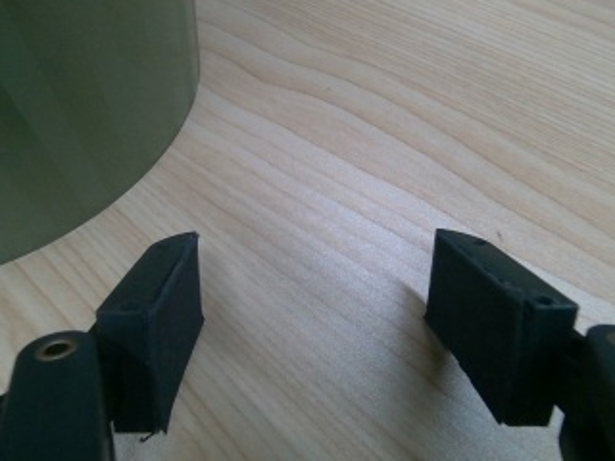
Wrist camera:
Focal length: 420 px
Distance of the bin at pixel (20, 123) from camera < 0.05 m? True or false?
false
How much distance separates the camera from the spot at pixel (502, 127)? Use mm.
145 mm.
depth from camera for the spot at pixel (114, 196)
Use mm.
The camera is 121 mm from the spot at pixel (114, 196).
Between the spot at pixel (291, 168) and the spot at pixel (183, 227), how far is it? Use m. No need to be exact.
Around 0.04 m, point to point.
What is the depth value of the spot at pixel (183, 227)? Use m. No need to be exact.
About 0.12 m from the camera.
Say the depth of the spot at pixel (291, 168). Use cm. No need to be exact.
Its depth is about 13 cm.
